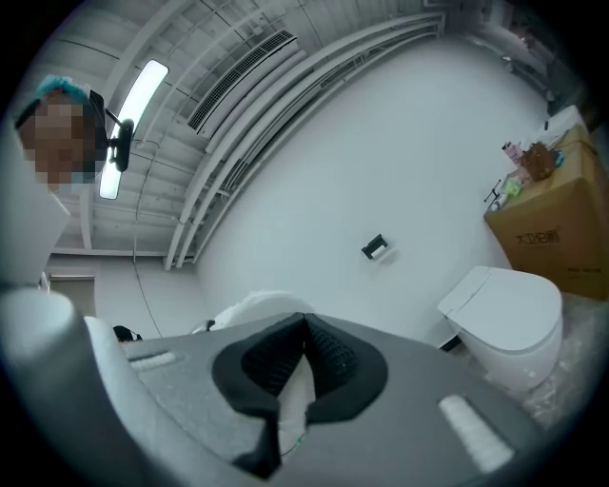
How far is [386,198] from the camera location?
1.04 meters

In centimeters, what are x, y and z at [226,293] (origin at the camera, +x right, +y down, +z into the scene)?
(-108.3, 71.5, 177.5)

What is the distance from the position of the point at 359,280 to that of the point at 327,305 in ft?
1.18

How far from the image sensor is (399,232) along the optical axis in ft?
3.25

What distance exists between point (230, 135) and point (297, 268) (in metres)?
1.47

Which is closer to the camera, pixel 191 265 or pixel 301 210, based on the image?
pixel 301 210

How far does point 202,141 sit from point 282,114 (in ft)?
3.19

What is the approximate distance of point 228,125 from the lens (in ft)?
3.54

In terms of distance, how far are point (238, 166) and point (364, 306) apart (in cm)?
199.3

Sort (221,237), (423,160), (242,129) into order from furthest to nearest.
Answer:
(221,237)
(242,129)
(423,160)

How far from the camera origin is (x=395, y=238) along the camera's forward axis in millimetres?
1001

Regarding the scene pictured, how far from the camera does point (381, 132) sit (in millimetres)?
1065

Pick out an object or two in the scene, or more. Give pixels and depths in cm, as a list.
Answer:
- small black paper holder [376, 248]: 101.0 cm

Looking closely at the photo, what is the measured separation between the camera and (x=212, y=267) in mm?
1949

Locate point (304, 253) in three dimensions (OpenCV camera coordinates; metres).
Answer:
(-0.014, 0.110, 1.321)

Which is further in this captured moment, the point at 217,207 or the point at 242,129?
the point at 217,207

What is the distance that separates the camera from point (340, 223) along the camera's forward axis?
1.20 meters

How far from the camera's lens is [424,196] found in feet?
2.98
